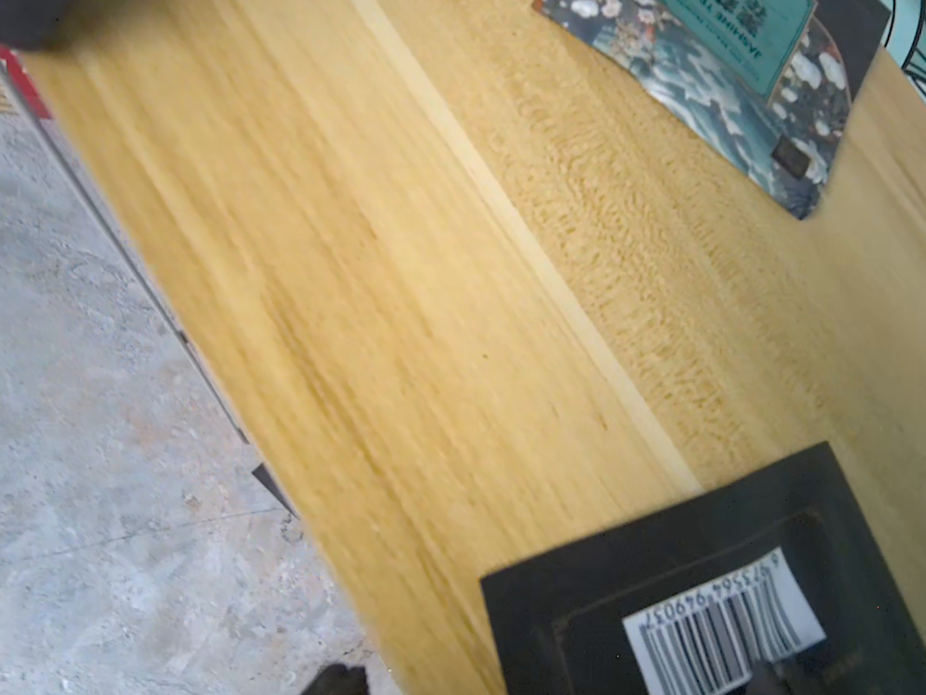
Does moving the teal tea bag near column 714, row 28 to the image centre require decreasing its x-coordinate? yes
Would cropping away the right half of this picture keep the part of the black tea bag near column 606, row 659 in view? no
